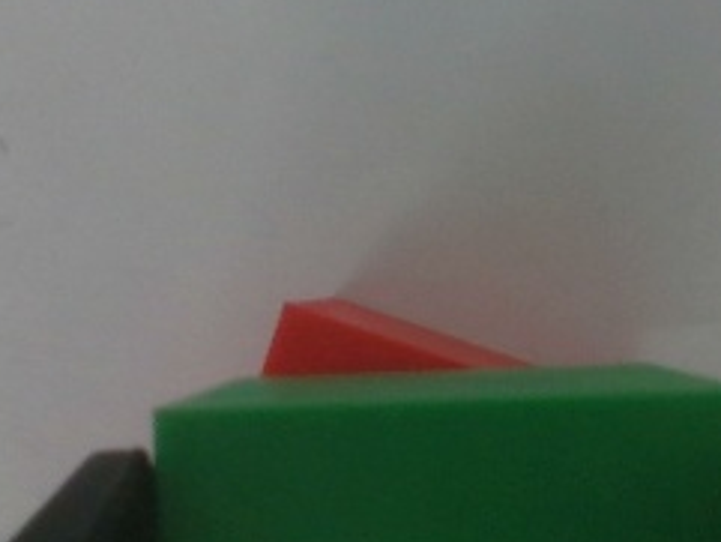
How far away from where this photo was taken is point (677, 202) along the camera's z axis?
20.8 cm

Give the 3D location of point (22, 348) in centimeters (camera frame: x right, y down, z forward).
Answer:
(-5.3, 1.2, 21.7)

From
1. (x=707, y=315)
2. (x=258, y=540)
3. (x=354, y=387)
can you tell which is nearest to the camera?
(x=258, y=540)

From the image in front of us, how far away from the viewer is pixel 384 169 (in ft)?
0.693

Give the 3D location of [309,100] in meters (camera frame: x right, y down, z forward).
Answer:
(-0.008, -0.027, 0.212)

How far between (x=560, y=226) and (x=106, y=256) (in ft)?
0.234

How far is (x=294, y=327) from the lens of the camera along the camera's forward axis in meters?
0.179

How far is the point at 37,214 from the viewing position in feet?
0.708

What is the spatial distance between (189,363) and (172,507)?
0.341ft

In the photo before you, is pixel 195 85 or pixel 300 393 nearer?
pixel 300 393

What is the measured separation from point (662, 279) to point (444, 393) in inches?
3.80

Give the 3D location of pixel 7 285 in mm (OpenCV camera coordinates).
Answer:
(-55, 2, 217)

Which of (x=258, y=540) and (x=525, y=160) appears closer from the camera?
(x=258, y=540)

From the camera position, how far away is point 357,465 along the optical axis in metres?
0.112

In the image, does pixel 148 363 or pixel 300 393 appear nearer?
pixel 300 393

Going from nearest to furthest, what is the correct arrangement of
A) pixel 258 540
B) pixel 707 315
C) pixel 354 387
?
pixel 258 540, pixel 354 387, pixel 707 315

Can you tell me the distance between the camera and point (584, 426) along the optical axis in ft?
0.367

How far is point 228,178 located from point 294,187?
0.41 inches

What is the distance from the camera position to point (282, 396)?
0.411ft

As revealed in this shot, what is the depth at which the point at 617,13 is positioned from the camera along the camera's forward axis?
208 mm

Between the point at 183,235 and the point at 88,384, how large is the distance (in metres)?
0.028

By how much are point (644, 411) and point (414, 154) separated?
10.4cm

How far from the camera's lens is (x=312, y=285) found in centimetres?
21.3
